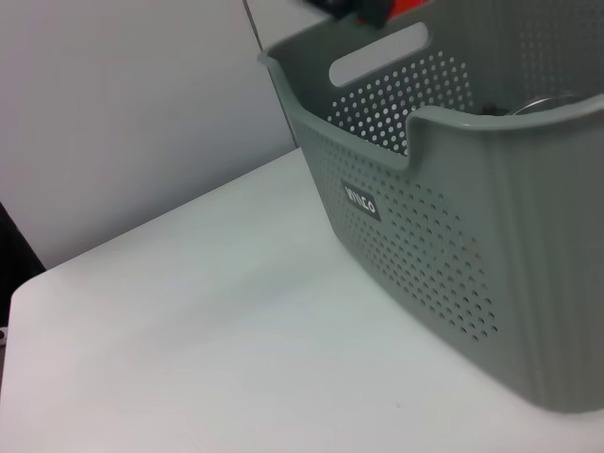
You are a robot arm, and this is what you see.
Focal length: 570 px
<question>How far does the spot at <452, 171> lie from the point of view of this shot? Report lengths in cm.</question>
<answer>27.0 cm.</answer>
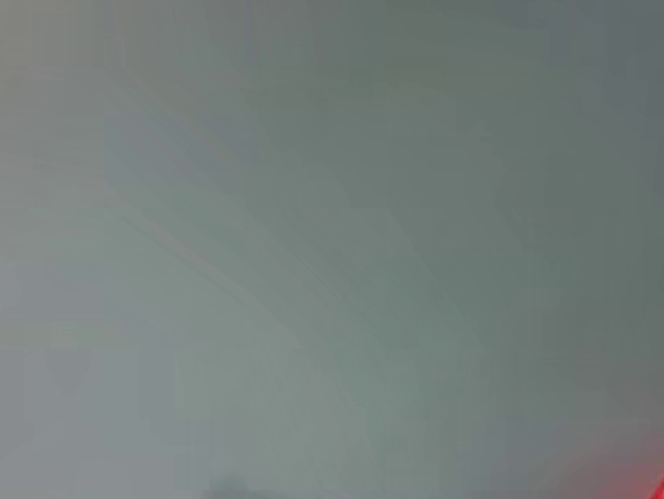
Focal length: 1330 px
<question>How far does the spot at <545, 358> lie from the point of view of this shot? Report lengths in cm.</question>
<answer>20.7 cm.</answer>
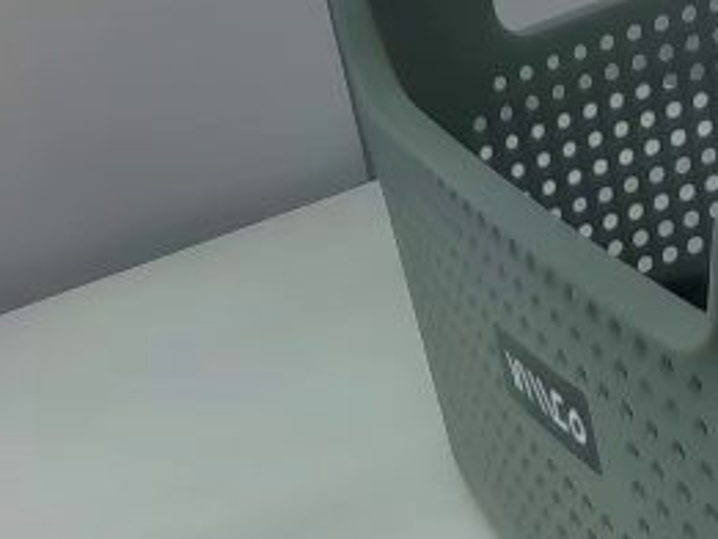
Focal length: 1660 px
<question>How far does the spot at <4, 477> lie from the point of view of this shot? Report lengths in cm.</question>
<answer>62.8 cm.</answer>
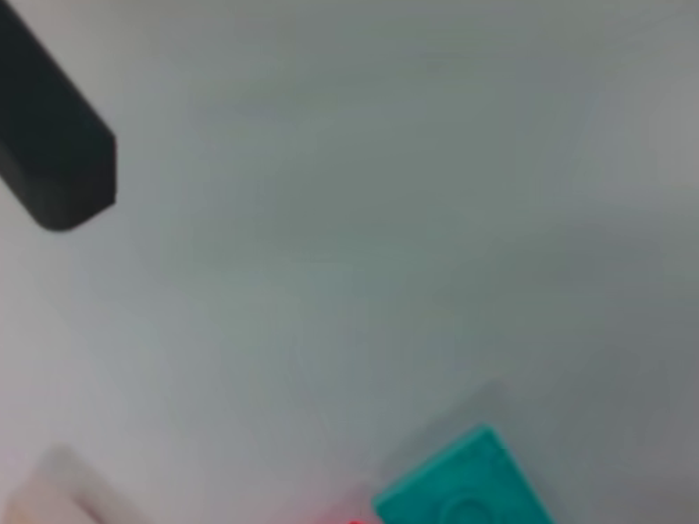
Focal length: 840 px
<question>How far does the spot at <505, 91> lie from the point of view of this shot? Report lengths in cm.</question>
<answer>23.5 cm.</answer>
